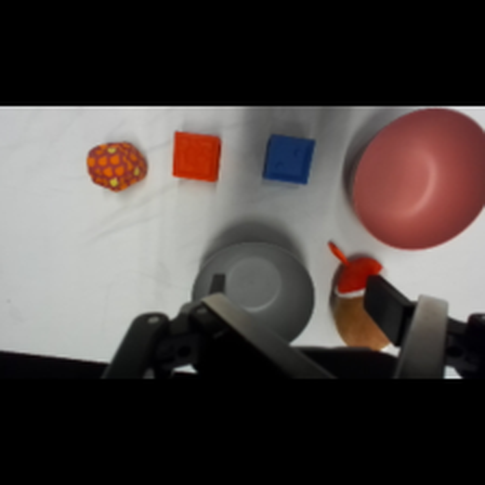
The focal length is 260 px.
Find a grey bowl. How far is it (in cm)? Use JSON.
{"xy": [254, 284], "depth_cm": 42.6}
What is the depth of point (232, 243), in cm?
41.5
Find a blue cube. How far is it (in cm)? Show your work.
Location: (289, 159)
Edges: (265, 155), (309, 162)
Size in pixels = √((309 − 265)² + (162 − 155)²) = 45 px
True size ≈ 5.9 cm
Distance = focal length × true size ÷ size in pixels = 260 × 5.9 ÷ 45 = 34.1 cm
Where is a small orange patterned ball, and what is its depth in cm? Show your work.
Location: (118, 165)
Edges: (116, 143), (116, 191)
Size in pixels = 191 − 143 = 48 px
True size ≈ 6.0 cm
Distance = focal length × true size ÷ size in pixels = 260 × 6.0 ÷ 48 = 32.5 cm
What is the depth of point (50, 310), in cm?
44.6
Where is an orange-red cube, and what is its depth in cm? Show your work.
Location: (198, 156)
Edges: (174, 156), (219, 156)
Size in pixels = 219 − 174 = 45 px
True size ≈ 5.8 cm
Distance = focal length × true size ÷ size in pixels = 260 × 5.8 ÷ 45 = 33.5 cm
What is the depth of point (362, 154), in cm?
32.4
